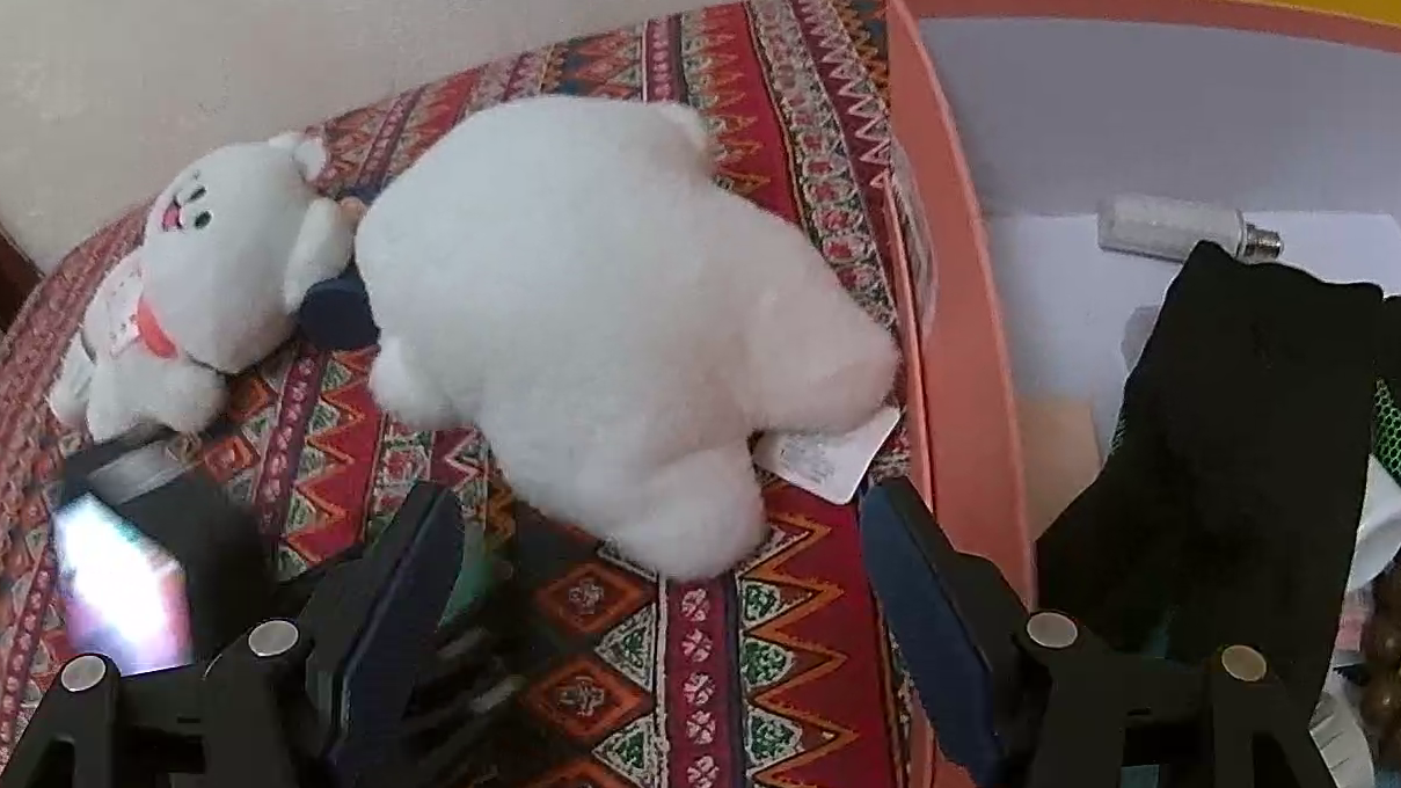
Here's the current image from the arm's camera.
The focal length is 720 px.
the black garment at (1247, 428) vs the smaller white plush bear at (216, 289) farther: the smaller white plush bear
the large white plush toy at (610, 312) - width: 16.7 cm
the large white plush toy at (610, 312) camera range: 23.0 cm
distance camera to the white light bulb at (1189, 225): 25.5 cm
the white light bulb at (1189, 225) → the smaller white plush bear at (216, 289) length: 47.1 cm
